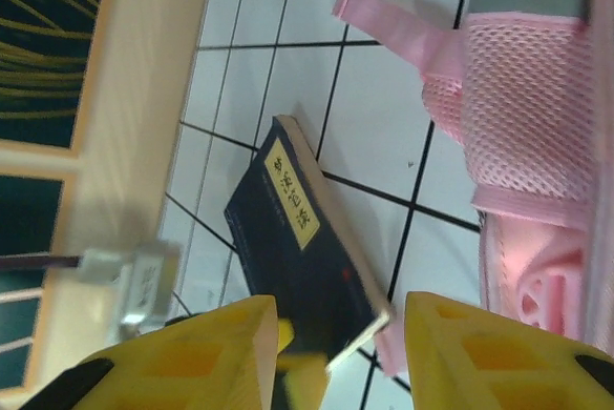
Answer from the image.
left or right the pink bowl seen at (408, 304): not in view
